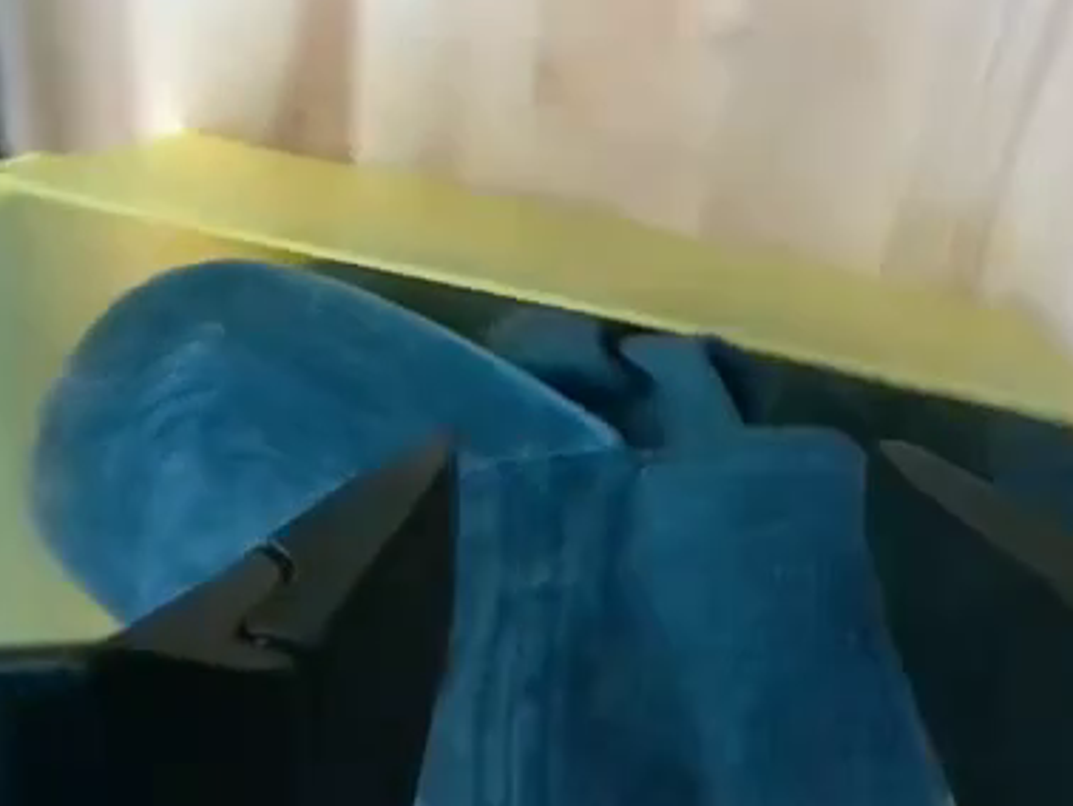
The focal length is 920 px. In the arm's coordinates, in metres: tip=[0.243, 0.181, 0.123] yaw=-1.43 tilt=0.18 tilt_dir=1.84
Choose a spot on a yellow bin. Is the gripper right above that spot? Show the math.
Yellow bin: pixel (49, 234)
Going straight down, the gripper lands at: (748, 224)
Offset right in the image: about -0.147 m
Offset up in the image: about 0.006 m
Image right, in the arm's axes = (cos(yaw), sin(yaw)) = (cos(-1.43), sin(-1.43)) = (0.140, -0.990)
Image up, in the arm's axes = (-sin(yaw), cos(yaw)) = (0.990, 0.140)
Move = offset right * image right + offset up * image up = -0.147 * (0.140, -0.990) + 0.006 * (0.990, 0.140) = (-0.015, 0.146) m
New position = tip + move = (0.243, 0.181) + (-0.015, 0.146) = (0.228, 0.327) m
Distance to move = sqrt((-0.015)^2 + 0.146^2) = 0.147 m
Lined up (within 0.02 m)? 0.147 >= 0.02, so no
